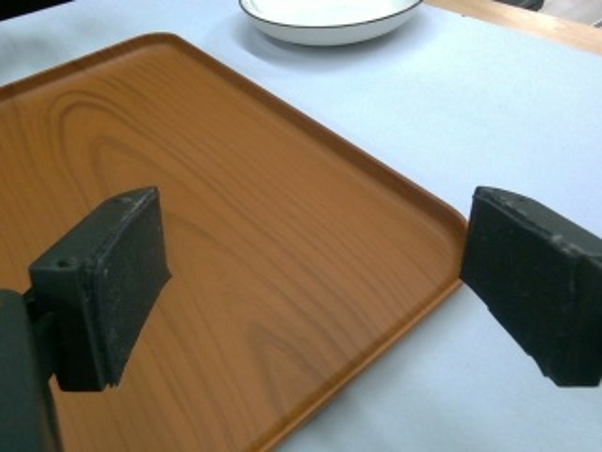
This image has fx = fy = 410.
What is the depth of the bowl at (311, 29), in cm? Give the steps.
Real size ≈ 13.6 cm
Edge pixels: (254, 22), (403, 22)
Size in the image = 403 - 254 = 149 px
Depth = focal length · real size / size in the image = 410 · 13.6 / 149 = 37.4 cm
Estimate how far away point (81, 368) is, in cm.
7.7
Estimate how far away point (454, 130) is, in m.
0.28
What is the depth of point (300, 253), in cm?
21.8
